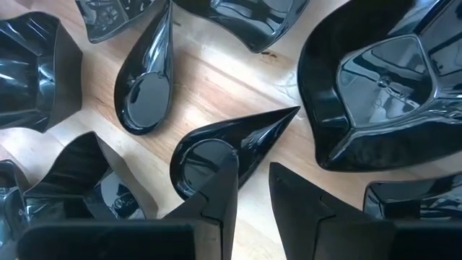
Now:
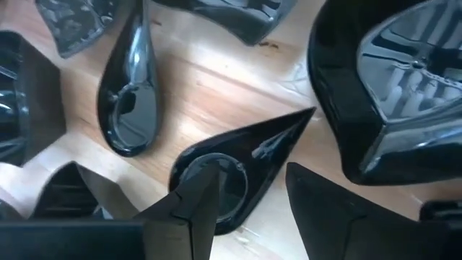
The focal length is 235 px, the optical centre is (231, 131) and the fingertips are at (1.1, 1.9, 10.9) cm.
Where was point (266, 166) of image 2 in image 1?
[255, 152]
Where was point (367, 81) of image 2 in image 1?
[343, 92]
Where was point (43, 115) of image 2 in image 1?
[65, 91]
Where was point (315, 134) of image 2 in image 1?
[297, 130]
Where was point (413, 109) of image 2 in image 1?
[376, 117]
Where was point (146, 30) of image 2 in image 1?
[168, 29]
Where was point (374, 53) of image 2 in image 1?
[351, 69]
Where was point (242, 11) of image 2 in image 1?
[250, 23]
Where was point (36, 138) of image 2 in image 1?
[57, 110]
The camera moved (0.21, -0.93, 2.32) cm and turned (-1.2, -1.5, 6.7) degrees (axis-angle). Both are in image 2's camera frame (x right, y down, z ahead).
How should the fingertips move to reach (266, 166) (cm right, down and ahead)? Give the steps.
Same point in image 1: (255, 152)
Lens distortion: small
Corrected for the turn = (255, 152) rotated by (1.2, 1.5, -6.7) degrees = (263, 144)
Disparity in y = 144 - 166 = -22 px
Pixels from centre = 144 - 131 = 13 px
Depth = (focal length · move down - pixels from centre · move ahead) / disparity = (235 · (-0.93) - 13 · 2.32) / (-22) = (-218.55 - 30.16) / (-22) = -248.71 / (-22) = 11.3 cm
Right of the camera = (x - centre x) · depth / focal length = (266 - 231) · 11.3 / 235 = 1.7 cm
Down from the camera = (y - centre y) · depth / focal length = (166 - 131) · 11.3 / 235 = 1.7 cm
From the fingertips = (right, down, depth) - fingertips = (1.7, 1.7, 11.3) - (1.1, 1.9, 10.9) = (0.6, -0.2, 0.4) cm
Would the fingertips close on that exact spot? yes
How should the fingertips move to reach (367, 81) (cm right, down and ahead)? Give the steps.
Same point in image 1: (343, 92)
Lens distortion: small
Corrected for the turn = (343, 92) rotated by (1.2, 1.5, -6.7) degrees = (345, 73)
Disparity in x = 345 - 367 = -22 px
Pixels from centre = 345 - 231 = 114 px
Depth = (focal length · move right - pixels from centre · move ahead) / disparity = (235 · 0.21 - 114 · 2.32) / (-22) = (49.35 - 264.48) / (-22) = -215.13 / (-22) = 9.8 cm
Right of the camera = (x - centre x) · depth / focal length = (367 - 231) · 9.8 / 235 = 5.7 cm
Down from the camera = (y - centre y) · depth / focal length = (81 - 131) · 9.8 / 235 = -2.1 cm
From the fingertips = (right, down, depth) - fingertips = (5.7, -2.1, 9.8) - (1.1, 1.9, 10.9) = (4.6, -4.0, -1.1) cm
Would the fingertips close on that exact spot? no
